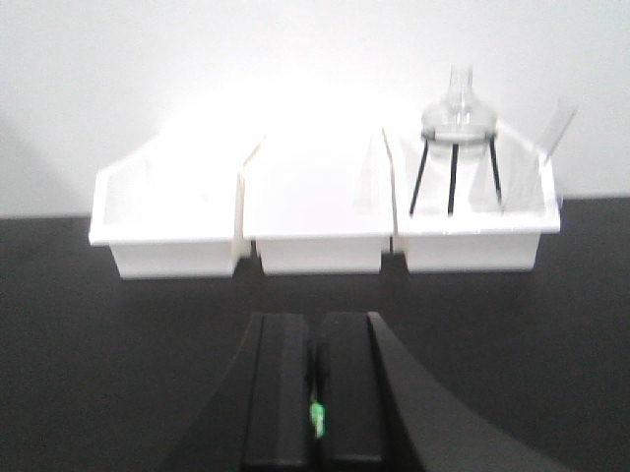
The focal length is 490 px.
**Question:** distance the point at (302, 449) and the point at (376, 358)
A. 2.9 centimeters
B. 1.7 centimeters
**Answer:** A.

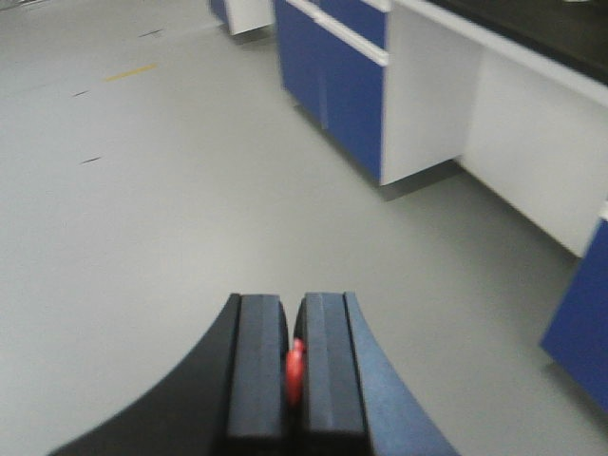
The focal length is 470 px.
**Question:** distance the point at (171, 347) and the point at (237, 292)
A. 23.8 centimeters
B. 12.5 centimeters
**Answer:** A.

